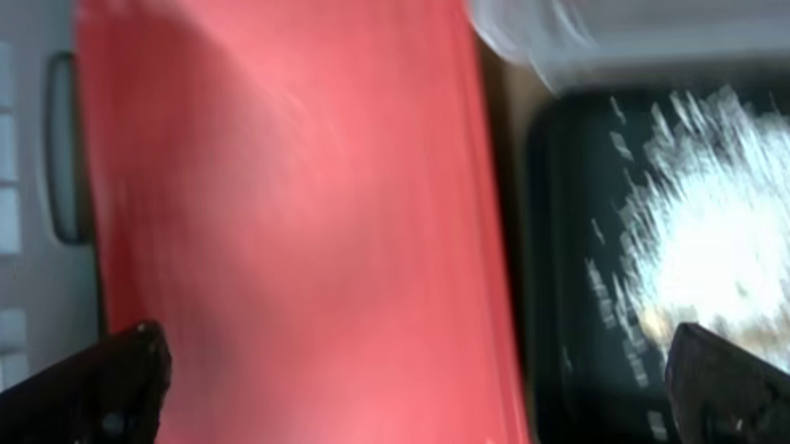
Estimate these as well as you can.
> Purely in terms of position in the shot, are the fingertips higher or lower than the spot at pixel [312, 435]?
In the shot, the fingertips appear higher than the spot at pixel [312, 435].
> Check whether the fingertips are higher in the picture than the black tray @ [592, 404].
Yes.
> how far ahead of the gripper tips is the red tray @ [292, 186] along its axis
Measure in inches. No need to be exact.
Something like 9 in.
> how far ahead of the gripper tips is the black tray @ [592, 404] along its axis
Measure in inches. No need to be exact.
Something like 5 in.
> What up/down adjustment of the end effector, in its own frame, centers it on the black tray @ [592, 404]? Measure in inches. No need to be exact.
Move the gripper 6 in down.
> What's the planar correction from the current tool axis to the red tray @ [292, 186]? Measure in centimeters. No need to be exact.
Move the gripper 8 cm to the left and 9 cm down.
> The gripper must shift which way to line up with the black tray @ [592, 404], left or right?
Confirmed: right.
